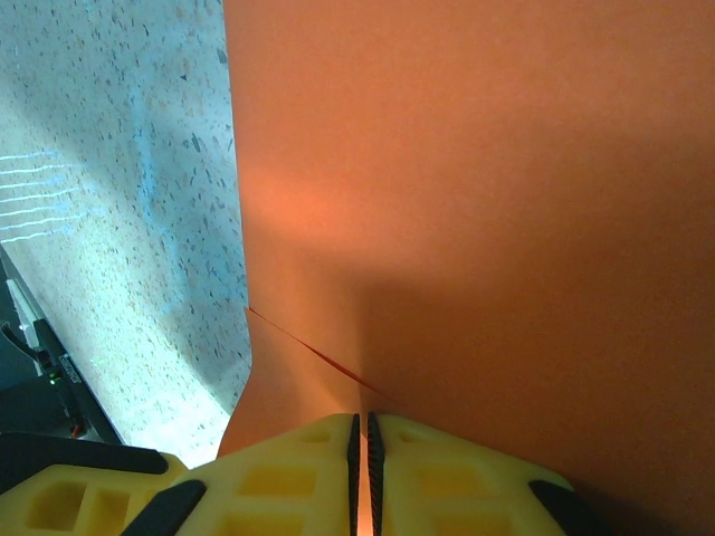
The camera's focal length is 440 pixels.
the surface at 149,31 depth (from camera):
11.6 cm
dist the surface at 445,54 to the surface at 208,341:
12.3 cm
extra depth of the surface at 110,427 over the surface at 68,73:
19.0 cm
estimated depth of the surface at 445,54:
5.7 cm
distance camera to the surface at 575,327:
5.5 cm
the surface at 208,341 or the surface at 470,333 in front:
the surface at 470,333
